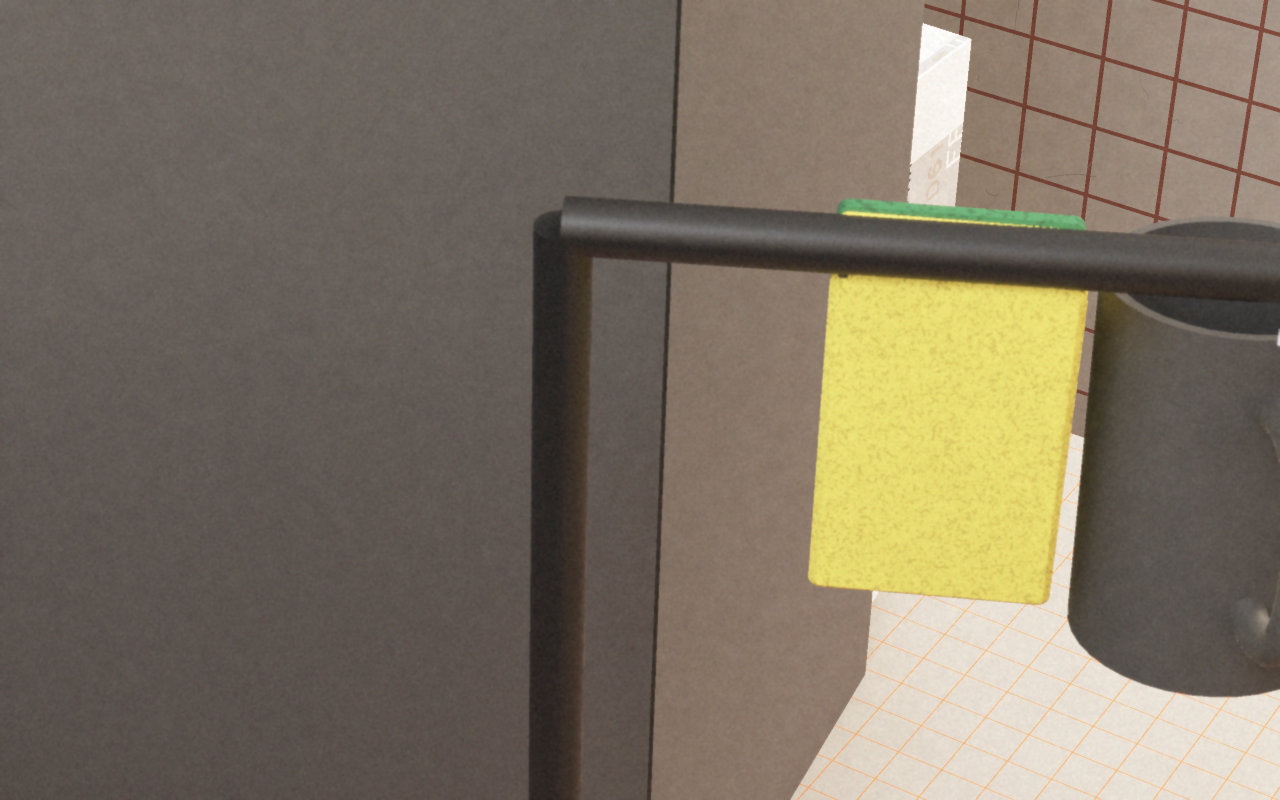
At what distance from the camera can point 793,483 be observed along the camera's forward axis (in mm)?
1132

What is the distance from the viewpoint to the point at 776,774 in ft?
3.990

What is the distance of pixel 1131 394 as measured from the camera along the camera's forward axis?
78.1cm

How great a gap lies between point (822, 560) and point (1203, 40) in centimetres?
93.5

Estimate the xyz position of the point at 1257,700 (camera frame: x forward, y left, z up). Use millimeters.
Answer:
(1310, -266, -129)

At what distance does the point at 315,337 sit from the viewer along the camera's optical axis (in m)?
0.909

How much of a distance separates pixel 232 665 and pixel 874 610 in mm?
451

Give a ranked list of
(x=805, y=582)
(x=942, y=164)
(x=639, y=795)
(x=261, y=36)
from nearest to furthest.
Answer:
1. (x=261, y=36)
2. (x=639, y=795)
3. (x=805, y=582)
4. (x=942, y=164)

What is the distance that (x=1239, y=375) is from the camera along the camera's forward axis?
0.762m

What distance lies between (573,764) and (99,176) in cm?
21.3

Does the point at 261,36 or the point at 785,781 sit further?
the point at 785,781

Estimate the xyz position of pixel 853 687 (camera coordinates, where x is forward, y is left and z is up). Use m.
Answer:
(1.302, -0.091, -0.123)

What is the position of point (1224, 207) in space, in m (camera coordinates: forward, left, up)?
(1.712, -0.329, 0.108)

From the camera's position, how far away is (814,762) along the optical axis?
1.269 m

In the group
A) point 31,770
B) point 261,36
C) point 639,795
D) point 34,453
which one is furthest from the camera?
point 639,795

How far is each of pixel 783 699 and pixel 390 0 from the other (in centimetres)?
43.3

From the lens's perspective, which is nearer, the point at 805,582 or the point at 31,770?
the point at 31,770

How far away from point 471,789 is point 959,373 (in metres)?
0.321

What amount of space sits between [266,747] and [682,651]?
0.152 meters

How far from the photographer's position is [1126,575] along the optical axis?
80.3 cm

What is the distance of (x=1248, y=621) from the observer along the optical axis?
2.583 feet

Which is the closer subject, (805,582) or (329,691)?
(329,691)

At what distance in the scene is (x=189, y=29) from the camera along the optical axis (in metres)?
0.843
